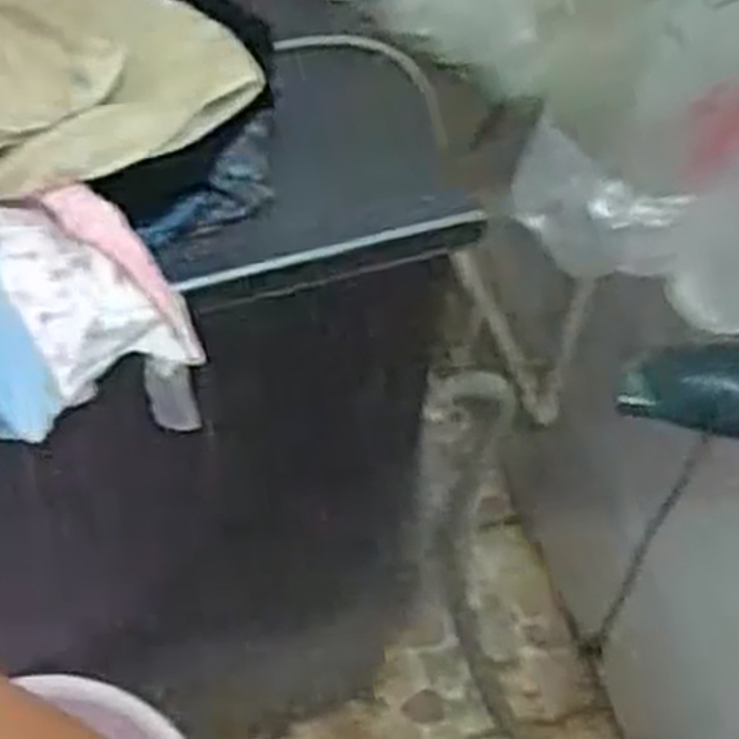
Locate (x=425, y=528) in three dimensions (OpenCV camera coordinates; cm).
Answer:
(7.8, 22.8, 177.2)

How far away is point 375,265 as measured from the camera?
38.95 inches

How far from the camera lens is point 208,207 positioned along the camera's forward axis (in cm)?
93.8

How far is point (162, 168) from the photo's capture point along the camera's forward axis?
900 mm

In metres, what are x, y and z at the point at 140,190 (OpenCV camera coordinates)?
(-0.172, -0.134, 0.904)

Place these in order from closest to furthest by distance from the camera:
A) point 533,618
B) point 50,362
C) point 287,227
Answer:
point 50,362 → point 287,227 → point 533,618

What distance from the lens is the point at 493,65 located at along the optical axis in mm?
1259

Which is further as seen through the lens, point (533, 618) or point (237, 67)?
point (533, 618)

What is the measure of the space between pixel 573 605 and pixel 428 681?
0.724 feet

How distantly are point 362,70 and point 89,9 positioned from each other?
30.4 centimetres

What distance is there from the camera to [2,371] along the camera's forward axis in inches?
33.52

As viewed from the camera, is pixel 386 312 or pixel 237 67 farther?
pixel 386 312

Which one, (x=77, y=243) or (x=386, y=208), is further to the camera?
(x=386, y=208)

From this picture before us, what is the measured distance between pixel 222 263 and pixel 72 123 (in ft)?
0.520

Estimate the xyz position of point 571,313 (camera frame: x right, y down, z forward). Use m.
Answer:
(0.242, -0.068, 1.502)

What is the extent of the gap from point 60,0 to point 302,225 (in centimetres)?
26.7

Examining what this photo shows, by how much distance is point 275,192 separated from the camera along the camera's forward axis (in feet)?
3.252

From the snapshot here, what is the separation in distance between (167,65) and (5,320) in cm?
23.0

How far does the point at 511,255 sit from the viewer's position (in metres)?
1.450

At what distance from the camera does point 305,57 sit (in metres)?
1.121

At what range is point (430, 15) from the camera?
1197 millimetres

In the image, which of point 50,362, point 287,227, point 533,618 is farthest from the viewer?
point 533,618

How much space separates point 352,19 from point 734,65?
0.466 meters
